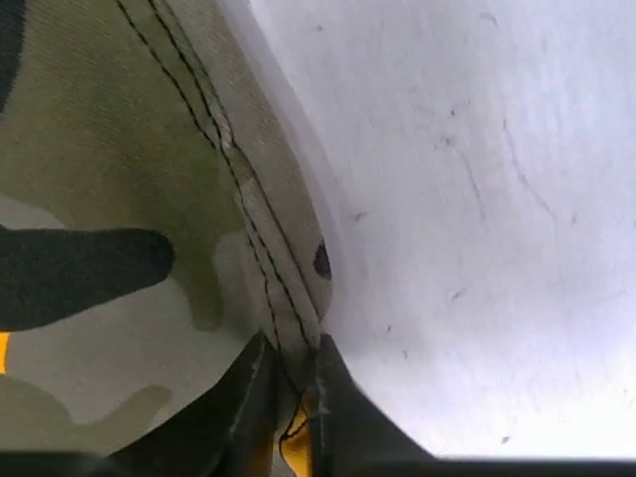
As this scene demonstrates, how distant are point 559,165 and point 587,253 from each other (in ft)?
0.07

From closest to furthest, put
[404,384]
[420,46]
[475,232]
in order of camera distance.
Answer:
[420,46], [475,232], [404,384]

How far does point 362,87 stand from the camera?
11.1 cm

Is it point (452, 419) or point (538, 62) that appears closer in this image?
point (538, 62)

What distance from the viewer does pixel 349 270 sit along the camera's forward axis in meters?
0.13

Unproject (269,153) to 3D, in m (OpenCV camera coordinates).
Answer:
(-0.009, -0.015, 0.116)

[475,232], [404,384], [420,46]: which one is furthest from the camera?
[404,384]

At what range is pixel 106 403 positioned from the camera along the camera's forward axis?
6.14 inches

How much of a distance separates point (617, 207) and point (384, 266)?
0.05 m

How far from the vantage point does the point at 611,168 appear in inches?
4.65

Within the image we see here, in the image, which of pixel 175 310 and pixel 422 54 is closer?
pixel 422 54

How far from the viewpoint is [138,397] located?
154mm

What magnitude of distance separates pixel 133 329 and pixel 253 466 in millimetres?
53

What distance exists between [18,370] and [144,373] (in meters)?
0.03

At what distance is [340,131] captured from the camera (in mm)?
116

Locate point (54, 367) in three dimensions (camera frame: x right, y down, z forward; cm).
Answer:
(-6.5, 3.2, 15.0)

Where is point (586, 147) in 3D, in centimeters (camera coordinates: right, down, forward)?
(5.0, -1.7, 11.6)

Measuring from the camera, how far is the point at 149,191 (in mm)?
122

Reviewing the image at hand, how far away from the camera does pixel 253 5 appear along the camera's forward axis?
0.10 meters

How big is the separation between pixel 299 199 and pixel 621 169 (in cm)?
6.2

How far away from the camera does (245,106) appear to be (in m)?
0.11

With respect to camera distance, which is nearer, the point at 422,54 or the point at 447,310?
the point at 422,54

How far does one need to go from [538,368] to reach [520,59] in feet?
0.25
